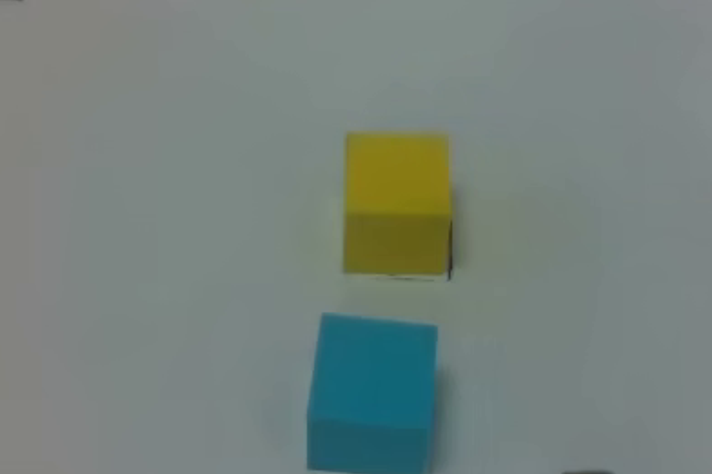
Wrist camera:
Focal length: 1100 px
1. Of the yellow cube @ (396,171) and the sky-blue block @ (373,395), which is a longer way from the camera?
The yellow cube is the farther one.
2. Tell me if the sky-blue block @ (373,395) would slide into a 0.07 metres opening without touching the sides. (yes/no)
yes
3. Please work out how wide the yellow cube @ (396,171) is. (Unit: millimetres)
About 40 millimetres, judging by the image.
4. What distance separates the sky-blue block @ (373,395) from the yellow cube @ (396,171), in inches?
Straight line: 3.8 inches.
